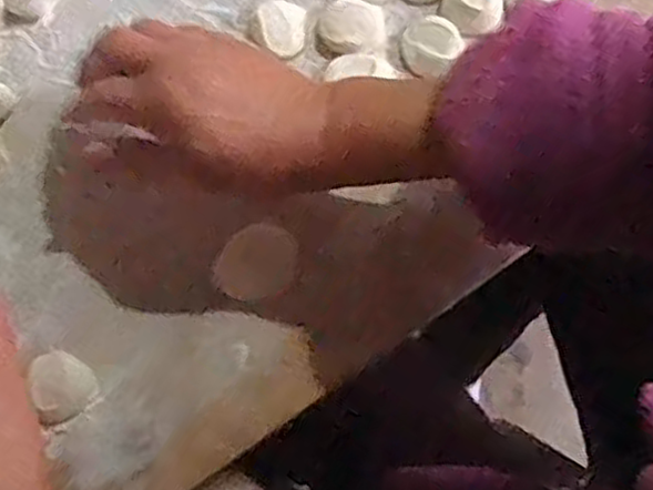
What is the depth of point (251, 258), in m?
0.428
